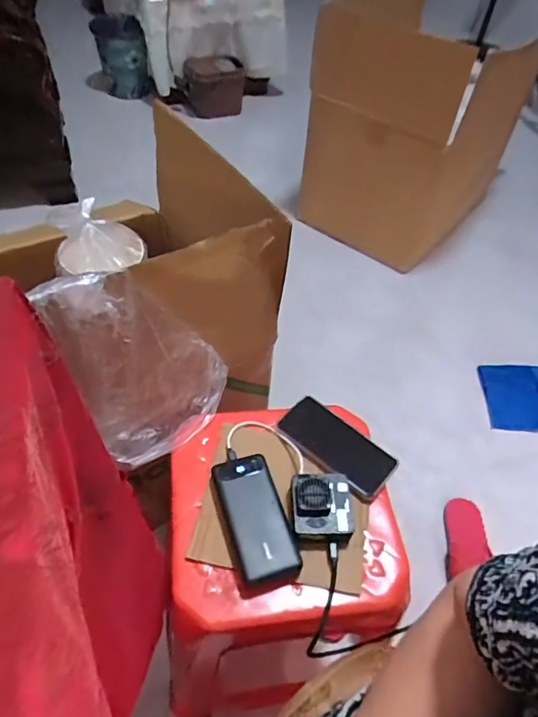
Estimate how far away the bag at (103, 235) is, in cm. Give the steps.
Opposite edges: (55, 253), (147, 253)
True span ≈ 17.4 cm
Span in pixels = 147 − 55 = 92 px
Focal length ≈ 490 px
Depth = focal length × true span ÷ span in pixels = 490 × 17.4 ÷ 92 = 92.7 cm
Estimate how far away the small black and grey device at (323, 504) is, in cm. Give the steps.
Opposite edges: (322, 473), (322, 541)
True span ≈ 8.4 cm
Span in pixels = 541 − 473 = 68 px
Depth = focal length × true span ÷ span in pixels = 490 × 8.4 ÷ 68 = 60.5 cm
